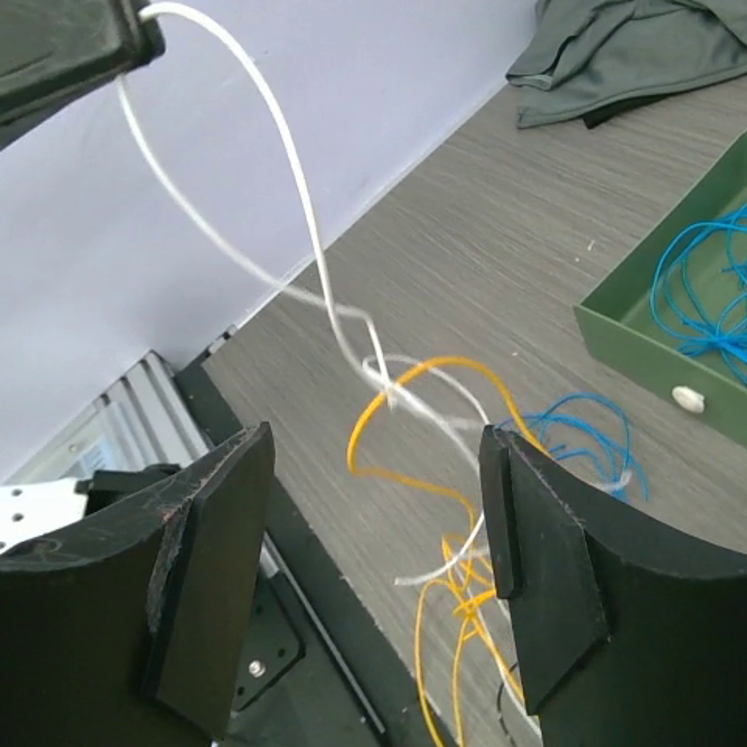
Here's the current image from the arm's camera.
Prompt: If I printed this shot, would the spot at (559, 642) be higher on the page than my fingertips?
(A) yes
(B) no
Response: (B) no

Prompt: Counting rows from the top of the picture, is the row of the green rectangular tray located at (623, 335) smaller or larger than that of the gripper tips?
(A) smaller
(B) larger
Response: (A) smaller

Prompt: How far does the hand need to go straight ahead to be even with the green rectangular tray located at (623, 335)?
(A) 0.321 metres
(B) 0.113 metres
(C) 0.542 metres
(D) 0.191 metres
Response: (D) 0.191 metres

